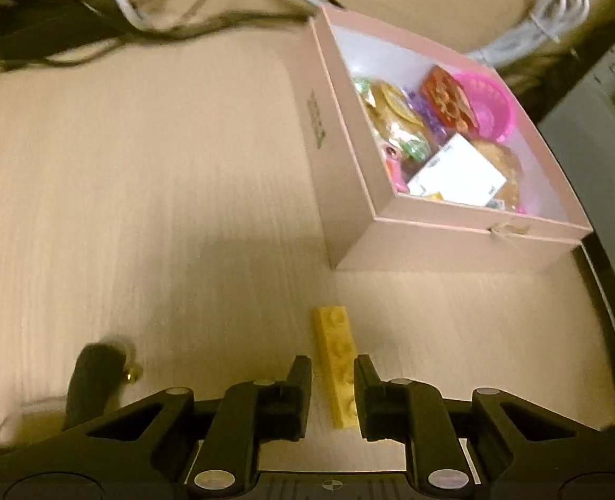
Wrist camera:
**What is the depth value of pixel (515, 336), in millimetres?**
248 millimetres

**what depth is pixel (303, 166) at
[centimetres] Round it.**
25 centimetres

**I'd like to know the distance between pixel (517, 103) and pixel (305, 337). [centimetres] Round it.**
28 centimetres

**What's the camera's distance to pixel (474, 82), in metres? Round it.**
0.33 metres

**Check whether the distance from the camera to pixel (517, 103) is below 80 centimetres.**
yes

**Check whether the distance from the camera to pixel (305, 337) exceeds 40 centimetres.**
no

